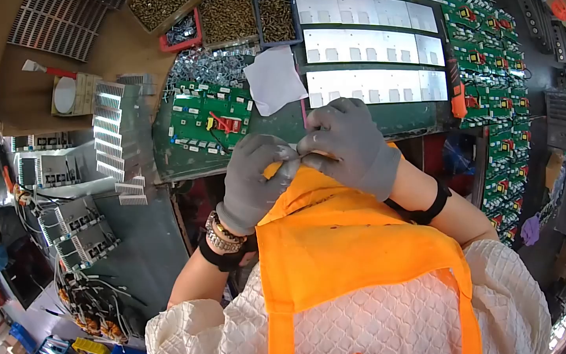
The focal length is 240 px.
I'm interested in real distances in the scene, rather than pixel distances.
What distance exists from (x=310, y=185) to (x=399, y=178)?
0.627 feet

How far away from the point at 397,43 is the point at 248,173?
53.5cm

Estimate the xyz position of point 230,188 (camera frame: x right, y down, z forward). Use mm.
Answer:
(-66, 15, 302)

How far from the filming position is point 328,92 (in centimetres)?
53.6

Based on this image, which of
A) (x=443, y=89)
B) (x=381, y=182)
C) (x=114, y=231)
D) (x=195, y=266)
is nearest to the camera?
(x=381, y=182)

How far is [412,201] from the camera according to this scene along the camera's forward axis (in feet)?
0.949

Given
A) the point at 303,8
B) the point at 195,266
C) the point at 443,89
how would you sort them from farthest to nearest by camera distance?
the point at 443,89, the point at 303,8, the point at 195,266

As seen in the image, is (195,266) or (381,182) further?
(195,266)

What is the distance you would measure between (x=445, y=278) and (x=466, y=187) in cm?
133.5

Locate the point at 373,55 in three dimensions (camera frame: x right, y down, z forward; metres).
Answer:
(0.231, -0.299, 0.517)

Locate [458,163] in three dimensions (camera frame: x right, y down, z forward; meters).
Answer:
(0.872, -0.050, 0.968)

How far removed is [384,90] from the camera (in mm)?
545

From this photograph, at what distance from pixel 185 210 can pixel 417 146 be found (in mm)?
1295

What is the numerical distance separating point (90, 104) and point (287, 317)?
0.633 metres

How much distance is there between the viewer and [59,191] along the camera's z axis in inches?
21.62

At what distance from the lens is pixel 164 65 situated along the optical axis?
0.486 meters

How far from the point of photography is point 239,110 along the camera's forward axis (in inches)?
21.28

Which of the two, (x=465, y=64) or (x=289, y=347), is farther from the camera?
(x=465, y=64)

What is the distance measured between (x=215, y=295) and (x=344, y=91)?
508 mm

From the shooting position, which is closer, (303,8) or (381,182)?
(381,182)

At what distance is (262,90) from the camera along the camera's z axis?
51.6 centimetres

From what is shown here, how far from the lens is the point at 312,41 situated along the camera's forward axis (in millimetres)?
497

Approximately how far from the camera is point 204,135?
54.1 centimetres
